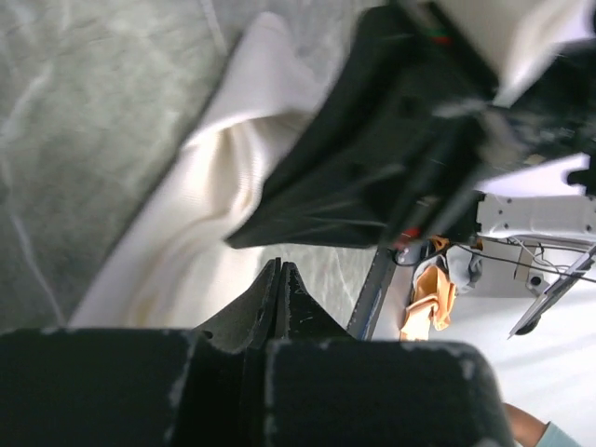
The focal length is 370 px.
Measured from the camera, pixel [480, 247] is 98.5 centimetres away.
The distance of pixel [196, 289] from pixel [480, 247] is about 97.9 centimetres.
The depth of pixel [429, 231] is 17.2 centimetres.
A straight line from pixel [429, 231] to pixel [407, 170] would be 4.1 centimetres long.
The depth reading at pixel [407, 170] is 14.5 centimetres.
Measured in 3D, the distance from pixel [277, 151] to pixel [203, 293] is 8.0 centimetres.
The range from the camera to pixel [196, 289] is 17.5 centimetres.
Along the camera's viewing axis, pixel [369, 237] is 19.2 centimetres out.
